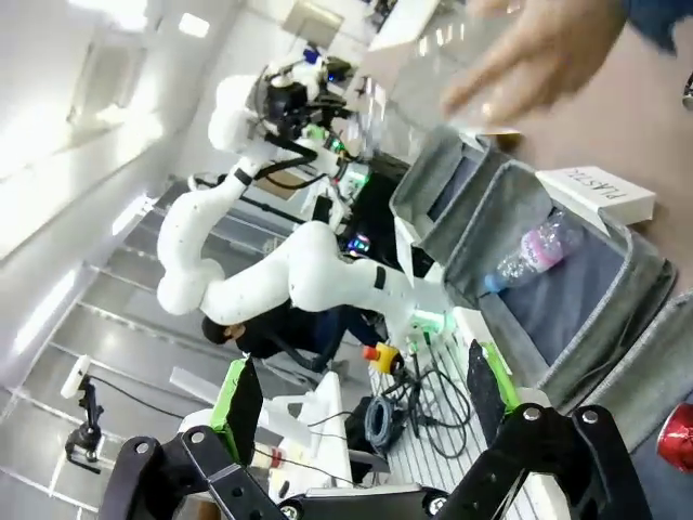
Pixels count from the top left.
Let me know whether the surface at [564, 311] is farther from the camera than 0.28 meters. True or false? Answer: true
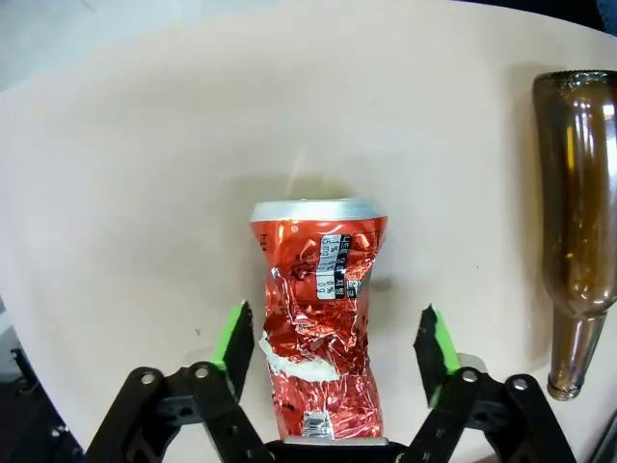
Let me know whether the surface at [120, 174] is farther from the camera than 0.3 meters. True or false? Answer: false
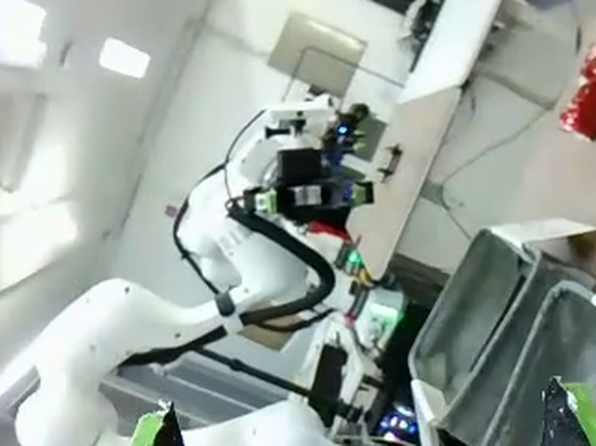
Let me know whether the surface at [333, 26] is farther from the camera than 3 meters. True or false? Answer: true
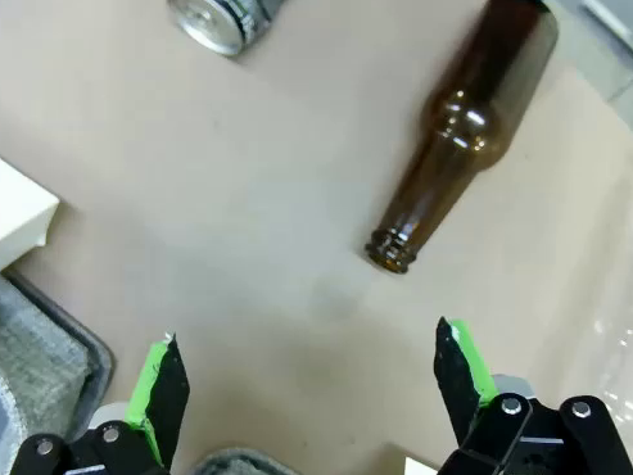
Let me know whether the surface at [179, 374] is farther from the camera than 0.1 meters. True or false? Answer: true
